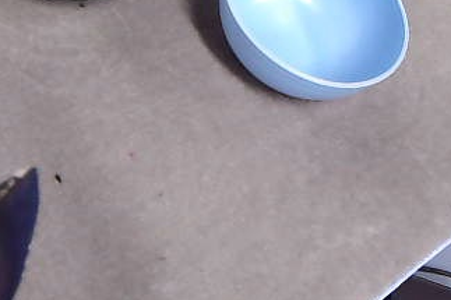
For this image, determine the depth of the blue bowl at <316, 9>.
[A] 0.297 m
[B] 0.799 m
[C] 0.487 m
[C] 0.487 m
Should the end effector go left or right so it's aligned with the blue bowl at <316, 9>?
[A] right
[B] left
[A] right
